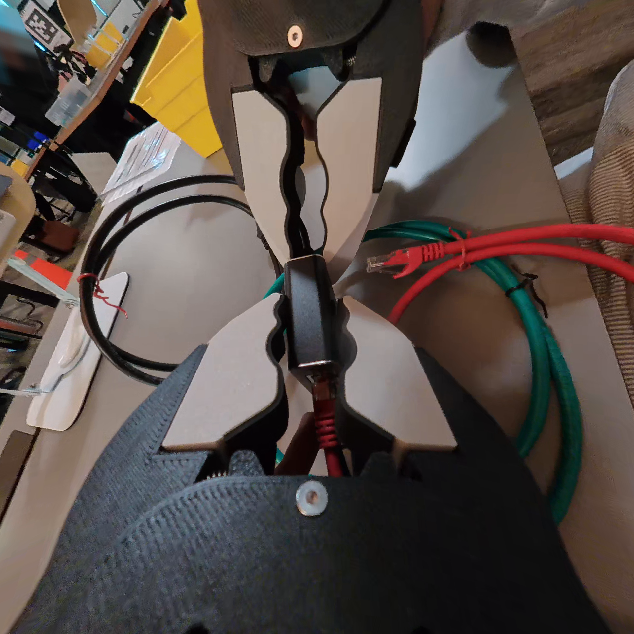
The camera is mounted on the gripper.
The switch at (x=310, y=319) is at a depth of 4.5 inches.
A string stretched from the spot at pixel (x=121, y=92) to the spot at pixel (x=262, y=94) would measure 104.8 inches.
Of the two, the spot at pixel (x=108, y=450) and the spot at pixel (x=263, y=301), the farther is the spot at pixel (x=263, y=301).
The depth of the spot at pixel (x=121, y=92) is 73.5 inches.
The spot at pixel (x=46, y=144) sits 84.8 inches from the camera.
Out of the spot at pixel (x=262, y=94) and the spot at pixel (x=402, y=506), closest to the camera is the spot at pixel (x=402, y=506).
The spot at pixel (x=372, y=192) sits 4.8 inches from the camera.
